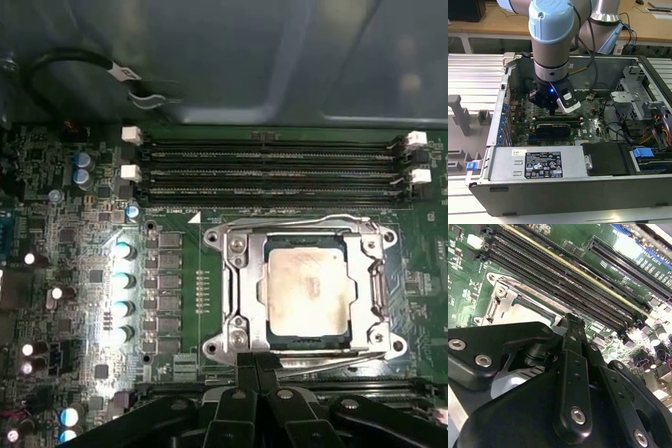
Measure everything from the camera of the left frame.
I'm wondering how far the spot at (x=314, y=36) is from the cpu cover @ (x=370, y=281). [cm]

11.7 cm

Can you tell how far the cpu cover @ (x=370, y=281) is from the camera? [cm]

18.5 cm

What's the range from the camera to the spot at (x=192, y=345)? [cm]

18.2 cm

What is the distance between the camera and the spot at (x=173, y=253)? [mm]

188 mm

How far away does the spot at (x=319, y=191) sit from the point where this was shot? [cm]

19.8 cm

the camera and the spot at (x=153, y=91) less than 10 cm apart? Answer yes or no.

No

